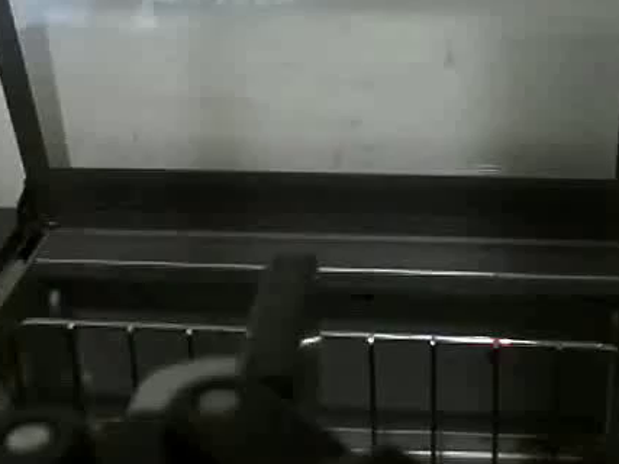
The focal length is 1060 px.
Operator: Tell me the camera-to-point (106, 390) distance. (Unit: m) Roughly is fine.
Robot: About 0.45 metres.
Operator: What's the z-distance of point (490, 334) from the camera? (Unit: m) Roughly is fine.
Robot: 0.41 metres.
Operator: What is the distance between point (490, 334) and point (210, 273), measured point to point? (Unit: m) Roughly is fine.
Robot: My estimate is 0.12 metres.
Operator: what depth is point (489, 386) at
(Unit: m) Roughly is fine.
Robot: I'd estimate 0.41 metres.
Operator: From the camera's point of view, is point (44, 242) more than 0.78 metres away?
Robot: No.
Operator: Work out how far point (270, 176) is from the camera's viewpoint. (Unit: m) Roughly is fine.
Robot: Roughly 0.45 metres.
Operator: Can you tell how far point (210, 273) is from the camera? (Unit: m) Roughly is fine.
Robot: Roughly 0.45 metres from the viewpoint.
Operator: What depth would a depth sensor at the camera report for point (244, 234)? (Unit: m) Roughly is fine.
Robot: Looks like 0.47 metres.
